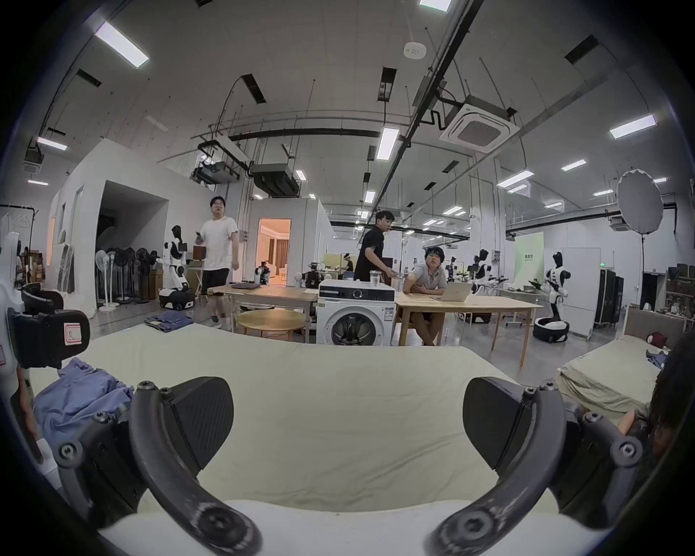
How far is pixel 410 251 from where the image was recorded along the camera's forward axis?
8.375 m

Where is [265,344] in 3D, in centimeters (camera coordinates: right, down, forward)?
(-43.0, 34.7, 98.7)

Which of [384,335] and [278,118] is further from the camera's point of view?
[278,118]

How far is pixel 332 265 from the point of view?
7.853 metres

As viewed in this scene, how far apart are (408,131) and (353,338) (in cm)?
396.8

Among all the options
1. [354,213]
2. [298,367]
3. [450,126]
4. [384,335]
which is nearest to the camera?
[298,367]

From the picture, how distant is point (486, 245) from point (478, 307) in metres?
5.355

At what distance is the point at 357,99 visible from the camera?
12.253ft

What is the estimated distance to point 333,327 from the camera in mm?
1544

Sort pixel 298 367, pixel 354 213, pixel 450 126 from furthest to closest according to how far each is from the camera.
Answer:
1. pixel 354 213
2. pixel 450 126
3. pixel 298 367

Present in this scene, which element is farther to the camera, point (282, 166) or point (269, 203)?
point (269, 203)

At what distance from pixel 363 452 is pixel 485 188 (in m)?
7.614

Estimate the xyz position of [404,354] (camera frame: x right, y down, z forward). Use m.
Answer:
(0.292, 0.393, 0.985)

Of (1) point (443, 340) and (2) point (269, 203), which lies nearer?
(1) point (443, 340)

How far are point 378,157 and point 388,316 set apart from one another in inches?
151.53

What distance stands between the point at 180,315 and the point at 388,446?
1372 mm

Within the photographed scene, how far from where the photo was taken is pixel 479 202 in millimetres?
5525

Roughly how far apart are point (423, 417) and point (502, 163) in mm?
8514

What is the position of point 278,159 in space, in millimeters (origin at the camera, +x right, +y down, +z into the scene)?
(-2734, -4701, 7018)

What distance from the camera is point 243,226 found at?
230.16 inches

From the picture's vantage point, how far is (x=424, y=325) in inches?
80.96

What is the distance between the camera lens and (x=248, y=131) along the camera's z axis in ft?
15.554

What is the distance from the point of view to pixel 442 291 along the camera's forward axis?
208.7cm
